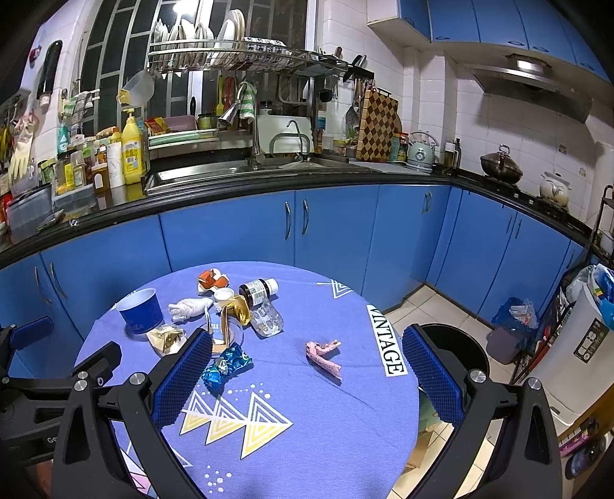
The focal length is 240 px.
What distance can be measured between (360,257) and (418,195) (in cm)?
42.1

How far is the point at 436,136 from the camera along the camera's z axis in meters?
1.368

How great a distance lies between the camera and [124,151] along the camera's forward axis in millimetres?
576

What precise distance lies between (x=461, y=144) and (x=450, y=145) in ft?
0.749

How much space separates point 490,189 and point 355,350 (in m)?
1.327

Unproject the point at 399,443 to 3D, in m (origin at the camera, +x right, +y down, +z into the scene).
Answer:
(0.113, 0.223, 0.207)

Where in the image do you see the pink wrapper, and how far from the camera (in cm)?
(314, 352), 31.4 cm

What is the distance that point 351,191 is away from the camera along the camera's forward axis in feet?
2.522

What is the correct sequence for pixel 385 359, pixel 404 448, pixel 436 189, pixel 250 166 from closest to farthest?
pixel 404 448, pixel 385 359, pixel 250 166, pixel 436 189

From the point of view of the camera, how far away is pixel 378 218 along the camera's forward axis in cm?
90.0

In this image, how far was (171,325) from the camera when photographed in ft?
1.142

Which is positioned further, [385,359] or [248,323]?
[248,323]

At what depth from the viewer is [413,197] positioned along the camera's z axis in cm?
97.2

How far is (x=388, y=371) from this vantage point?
31.1 centimetres

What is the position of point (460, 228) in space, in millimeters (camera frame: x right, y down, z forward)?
(930, -198, 1203)

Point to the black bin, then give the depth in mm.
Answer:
[461,346], 455 mm

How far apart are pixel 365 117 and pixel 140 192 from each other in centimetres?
111.2

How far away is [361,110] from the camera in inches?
42.01

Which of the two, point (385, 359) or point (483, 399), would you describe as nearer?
point (483, 399)
